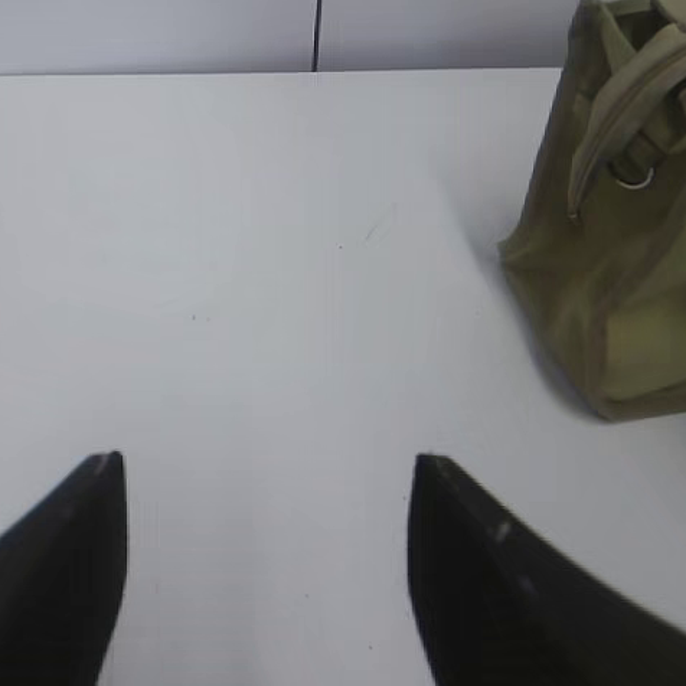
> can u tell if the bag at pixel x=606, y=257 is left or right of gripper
right
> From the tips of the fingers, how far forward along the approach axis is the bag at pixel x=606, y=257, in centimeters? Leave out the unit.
29.2
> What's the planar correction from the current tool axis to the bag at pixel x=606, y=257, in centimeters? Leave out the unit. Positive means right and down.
[19.6, 3.8]
